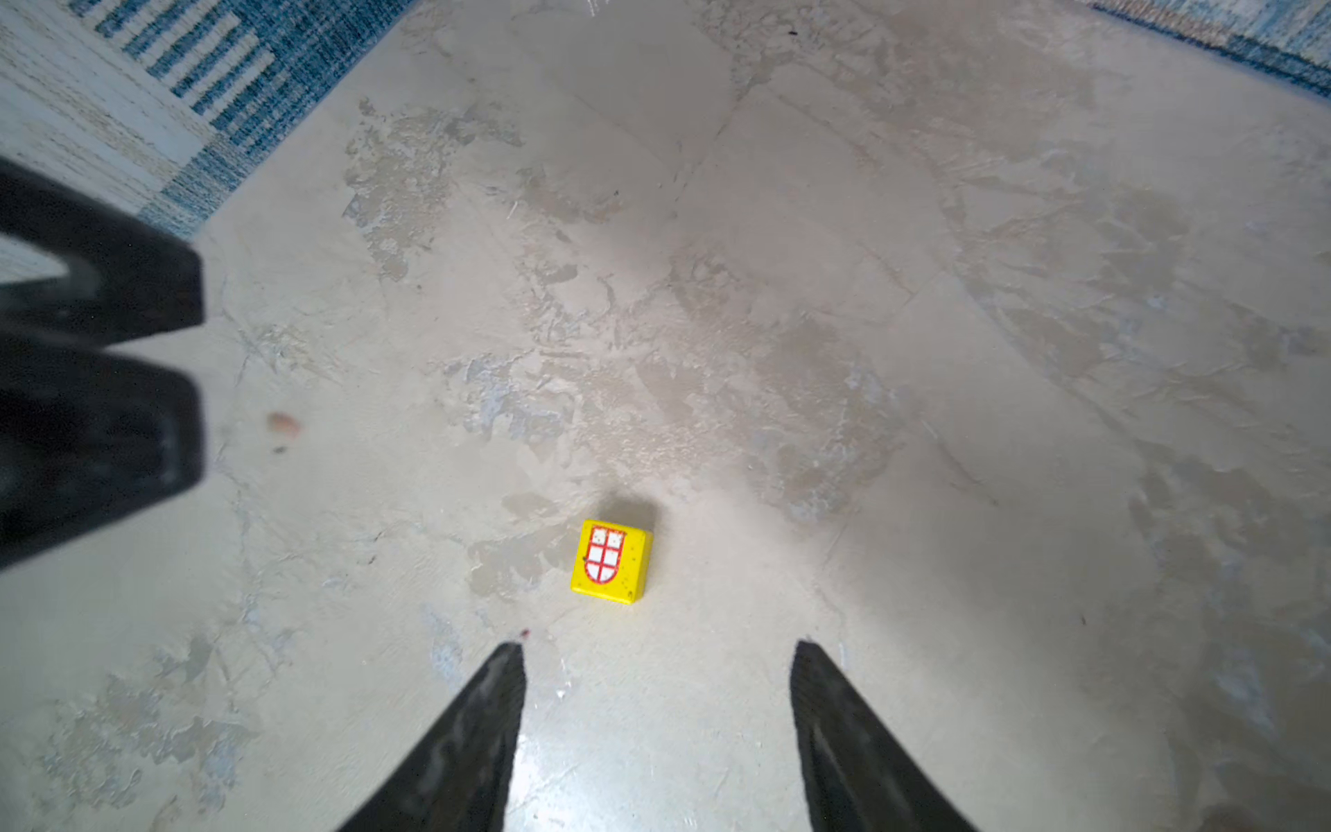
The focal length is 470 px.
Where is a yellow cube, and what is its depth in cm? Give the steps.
Pixel: (612, 547)
Endpoints: (577, 554), (646, 569)
Size in pixels = √((646 - 577)² + (569 - 554)²) = 71 px
Physical size ≈ 3.0 cm
Distance = focal length · physical size / size in pixels = 470 · 3.0 / 71 = 19.9 cm
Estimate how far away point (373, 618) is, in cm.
23.2
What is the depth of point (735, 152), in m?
0.266
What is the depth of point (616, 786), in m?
0.197
